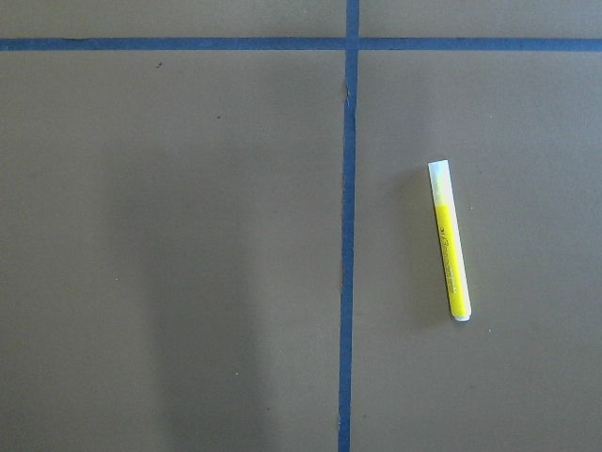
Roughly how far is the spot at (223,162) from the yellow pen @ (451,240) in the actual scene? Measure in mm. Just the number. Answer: 199
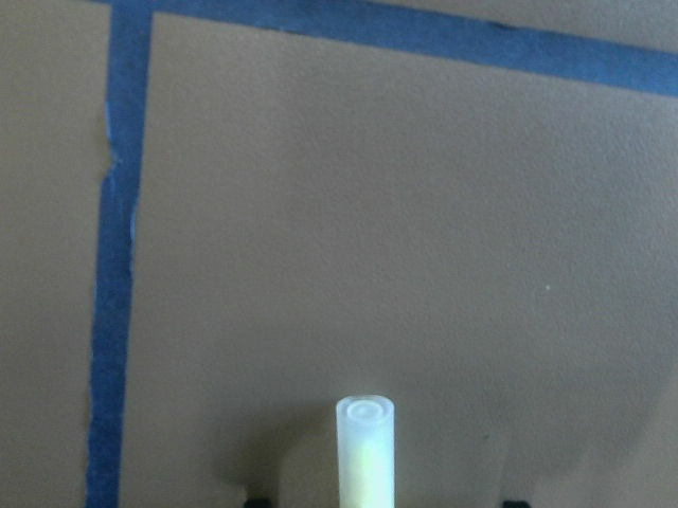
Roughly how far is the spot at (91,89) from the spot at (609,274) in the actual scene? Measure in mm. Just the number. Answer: 145
